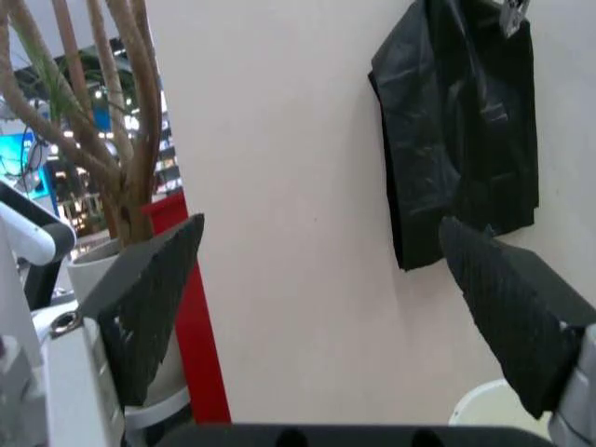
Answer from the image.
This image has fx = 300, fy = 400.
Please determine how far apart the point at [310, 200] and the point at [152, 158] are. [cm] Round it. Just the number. 61
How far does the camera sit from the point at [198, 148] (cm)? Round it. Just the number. 64
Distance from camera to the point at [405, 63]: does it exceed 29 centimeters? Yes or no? Yes.
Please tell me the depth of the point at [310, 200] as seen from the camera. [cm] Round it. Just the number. 64
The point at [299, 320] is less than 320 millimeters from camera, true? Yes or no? No.
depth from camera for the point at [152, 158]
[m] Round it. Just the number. 0.98
